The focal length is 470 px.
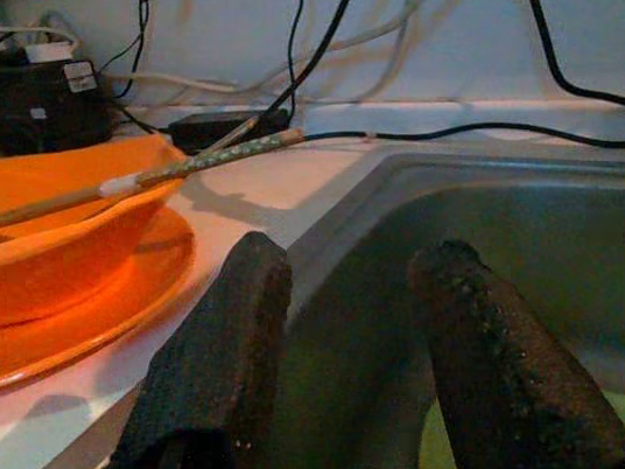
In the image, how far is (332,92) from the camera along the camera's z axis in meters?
0.501

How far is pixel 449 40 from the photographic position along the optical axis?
42.3cm

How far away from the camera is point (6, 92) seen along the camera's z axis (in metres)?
0.568

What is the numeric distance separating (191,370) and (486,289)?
1.88 inches

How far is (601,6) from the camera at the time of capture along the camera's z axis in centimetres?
35.8

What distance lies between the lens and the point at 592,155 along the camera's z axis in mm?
384

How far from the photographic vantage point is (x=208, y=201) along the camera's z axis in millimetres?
386

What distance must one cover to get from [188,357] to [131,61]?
2.107 ft

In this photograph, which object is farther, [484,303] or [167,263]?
[167,263]

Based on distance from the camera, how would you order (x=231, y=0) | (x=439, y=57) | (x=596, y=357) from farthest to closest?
(x=231, y=0), (x=439, y=57), (x=596, y=357)

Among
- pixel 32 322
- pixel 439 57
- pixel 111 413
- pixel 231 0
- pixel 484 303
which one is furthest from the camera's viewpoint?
pixel 231 0

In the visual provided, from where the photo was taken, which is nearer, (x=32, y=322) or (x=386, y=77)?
(x=32, y=322)

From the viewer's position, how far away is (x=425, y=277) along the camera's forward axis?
9.7 cm

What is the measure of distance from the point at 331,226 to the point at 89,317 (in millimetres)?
158

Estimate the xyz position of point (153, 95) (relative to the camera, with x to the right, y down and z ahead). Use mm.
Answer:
(-212, -186, 616)

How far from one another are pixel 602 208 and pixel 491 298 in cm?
32.9

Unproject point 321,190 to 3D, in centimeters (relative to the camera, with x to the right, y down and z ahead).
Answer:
(0.7, -3.7, 38.5)

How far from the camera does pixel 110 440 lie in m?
0.172

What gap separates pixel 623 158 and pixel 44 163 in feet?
1.443

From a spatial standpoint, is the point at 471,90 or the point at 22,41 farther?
the point at 22,41

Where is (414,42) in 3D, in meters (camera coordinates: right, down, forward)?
(0.098, -0.184, 0.437)

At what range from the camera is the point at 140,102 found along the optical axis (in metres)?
0.630

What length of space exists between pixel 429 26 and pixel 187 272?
32.7 centimetres
